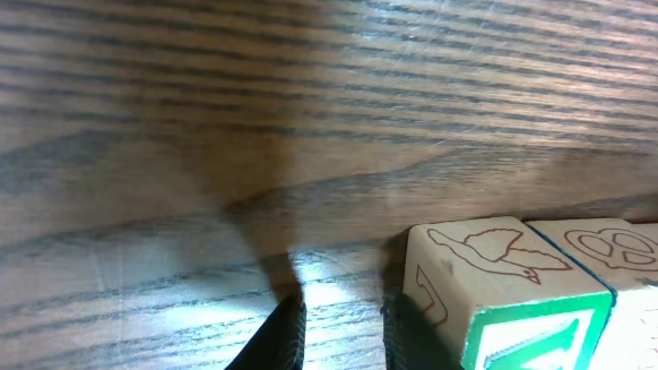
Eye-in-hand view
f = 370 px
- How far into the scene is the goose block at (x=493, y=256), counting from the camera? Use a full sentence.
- Along the camera's viewing axis, the goose block at (x=493, y=256) is 3.1 inches out.
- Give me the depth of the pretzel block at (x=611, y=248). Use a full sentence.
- From where the picture was taken, the pretzel block at (x=611, y=248) is about 3.3 inches away.
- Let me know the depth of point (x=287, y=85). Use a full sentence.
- From the lens, point (x=287, y=85) is about 2.7 inches away.
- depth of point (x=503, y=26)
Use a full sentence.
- From the lens, point (x=503, y=26) is about 2.8 inches away.
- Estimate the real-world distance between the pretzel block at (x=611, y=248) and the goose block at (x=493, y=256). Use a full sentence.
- As the crow flies, the pretzel block at (x=611, y=248) to the goose block at (x=493, y=256) is 1.2 inches.
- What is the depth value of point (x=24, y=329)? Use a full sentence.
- From the viewpoint of this photo, point (x=24, y=329) is 3.4 inches away.
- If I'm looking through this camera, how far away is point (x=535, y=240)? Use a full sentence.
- The picture puts point (x=535, y=240) at a depth of 3.3 inches.
